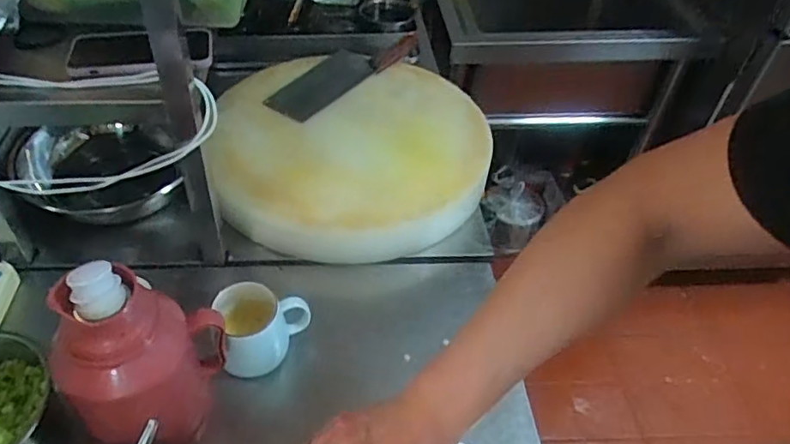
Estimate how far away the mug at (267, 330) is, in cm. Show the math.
Edges: (211, 307), (309, 307)
Physical size ≈ 11.6 cm
Size in pixels = 309 - 211 = 98 px
Focal length ≈ 590 px
Distance from the camera = focal length × physical size / size in pixels = 590 × 11.6 / 98 = 69.8 cm
